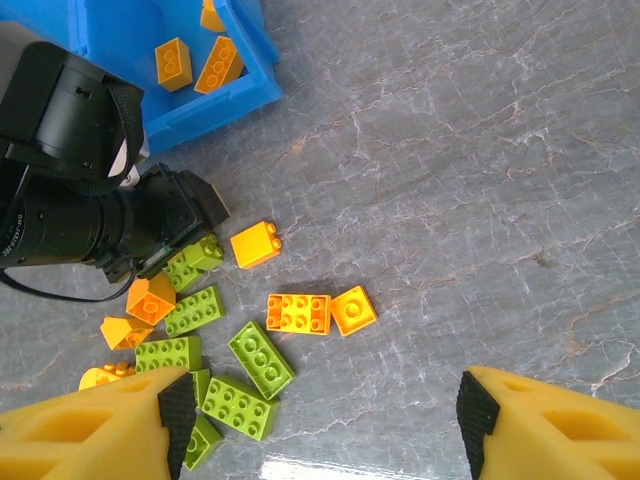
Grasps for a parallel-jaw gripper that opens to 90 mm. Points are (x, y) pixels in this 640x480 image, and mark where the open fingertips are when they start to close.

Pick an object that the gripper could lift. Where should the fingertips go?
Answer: [[251, 221], [268, 271]]

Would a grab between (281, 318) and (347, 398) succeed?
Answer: No

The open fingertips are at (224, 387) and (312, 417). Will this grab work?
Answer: No

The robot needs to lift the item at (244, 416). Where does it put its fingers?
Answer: [[228, 340], [283, 424]]

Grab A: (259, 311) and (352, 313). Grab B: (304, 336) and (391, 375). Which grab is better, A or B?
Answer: A

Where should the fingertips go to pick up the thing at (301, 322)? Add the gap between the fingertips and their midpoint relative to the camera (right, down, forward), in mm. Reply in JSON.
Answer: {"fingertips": [[302, 344], [305, 283]], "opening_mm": 53, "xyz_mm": [-18, 67, 344]}

